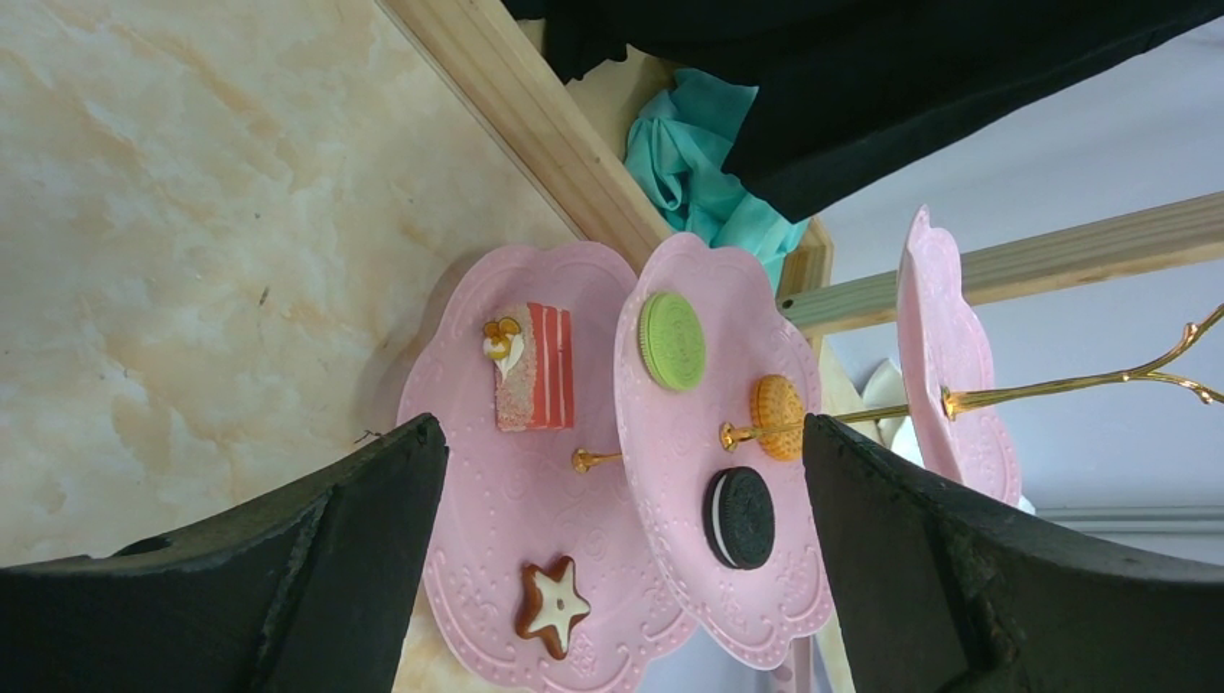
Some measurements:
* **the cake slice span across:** 4cm
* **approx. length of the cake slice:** 6cm
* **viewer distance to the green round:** 28cm
